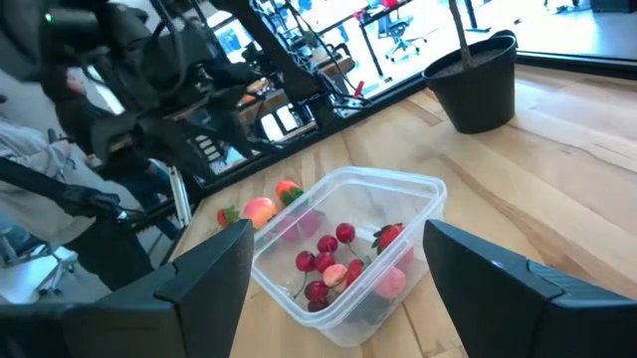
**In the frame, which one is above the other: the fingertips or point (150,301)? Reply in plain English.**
In the frame, the fingertips are above point (150,301).

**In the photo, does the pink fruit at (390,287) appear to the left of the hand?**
No

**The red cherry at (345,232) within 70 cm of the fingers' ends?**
Yes

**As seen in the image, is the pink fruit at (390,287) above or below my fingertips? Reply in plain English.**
In the image, the pink fruit at (390,287) is below the fingertips.

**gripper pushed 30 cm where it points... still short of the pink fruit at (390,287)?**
No

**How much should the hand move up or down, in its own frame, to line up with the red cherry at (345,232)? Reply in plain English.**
In the end effector's frame, the vertical correction needed to align with the red cherry at (345,232) is 13.3 cm down.

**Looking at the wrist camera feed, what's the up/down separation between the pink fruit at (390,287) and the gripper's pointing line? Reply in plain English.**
Aligning the fingers with the pink fruit at (390,287), as seen in the wrist camera, takes a vertical move of 11.9 cm down.

